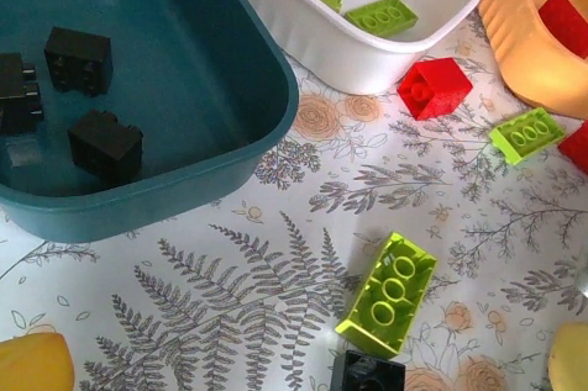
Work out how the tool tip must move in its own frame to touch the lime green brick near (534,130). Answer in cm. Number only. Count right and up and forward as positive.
18.2, -6.0, 28.9
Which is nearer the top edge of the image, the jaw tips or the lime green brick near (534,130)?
The lime green brick near (534,130).
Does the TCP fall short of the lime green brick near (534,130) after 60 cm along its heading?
No.
